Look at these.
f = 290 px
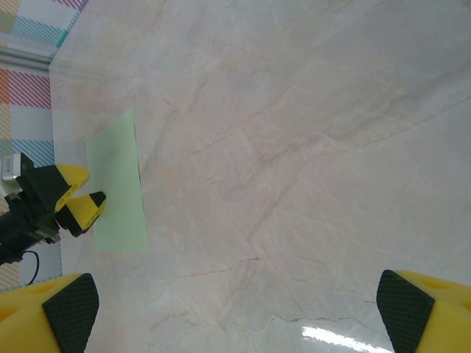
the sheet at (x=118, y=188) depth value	43.8cm
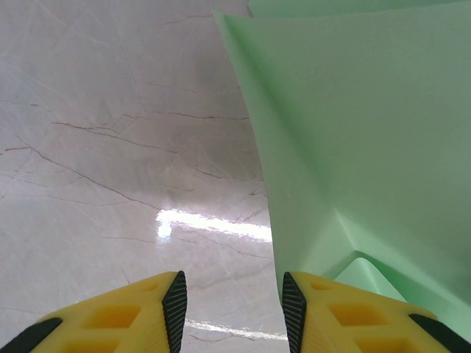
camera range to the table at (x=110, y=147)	11.5cm
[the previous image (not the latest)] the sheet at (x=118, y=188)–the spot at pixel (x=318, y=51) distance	35.0cm
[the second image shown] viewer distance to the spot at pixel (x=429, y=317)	6.2cm
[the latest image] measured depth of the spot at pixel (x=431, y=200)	12.0cm
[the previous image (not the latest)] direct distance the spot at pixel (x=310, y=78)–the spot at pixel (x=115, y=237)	38.3cm
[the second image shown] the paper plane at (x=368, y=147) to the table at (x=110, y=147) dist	10.2cm
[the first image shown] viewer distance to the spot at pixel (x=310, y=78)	20.2cm
